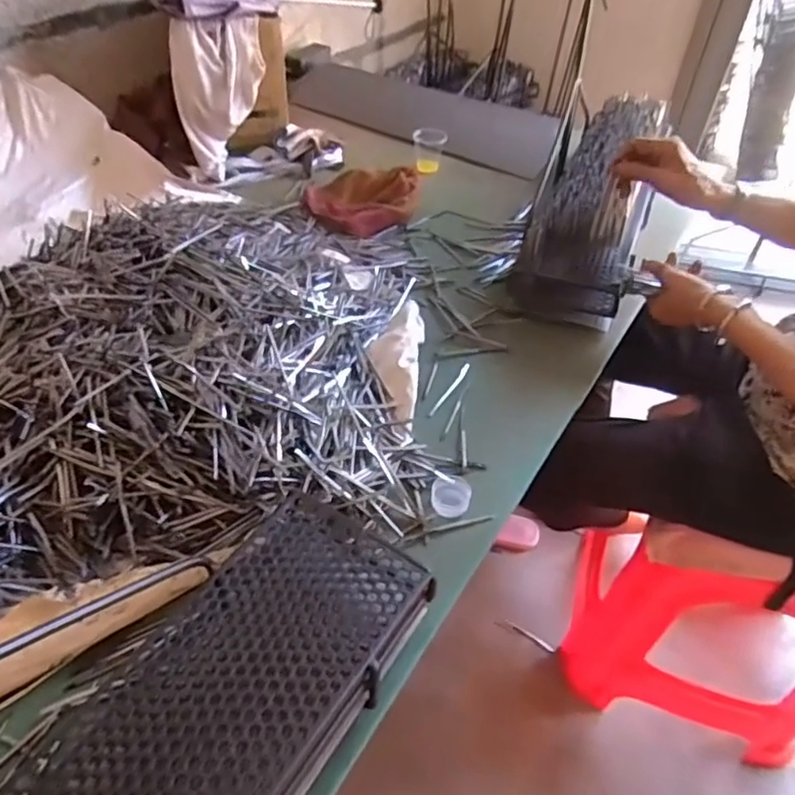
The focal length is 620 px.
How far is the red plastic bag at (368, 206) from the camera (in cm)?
106.6
